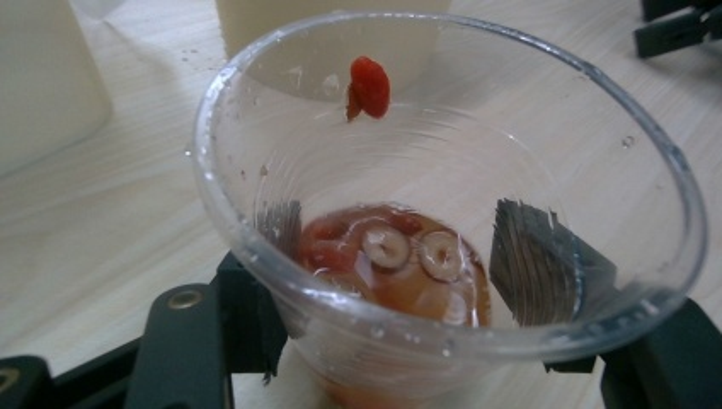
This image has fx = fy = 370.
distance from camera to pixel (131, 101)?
20.2 cm

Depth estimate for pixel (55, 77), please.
15.9 cm

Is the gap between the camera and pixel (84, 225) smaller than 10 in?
yes

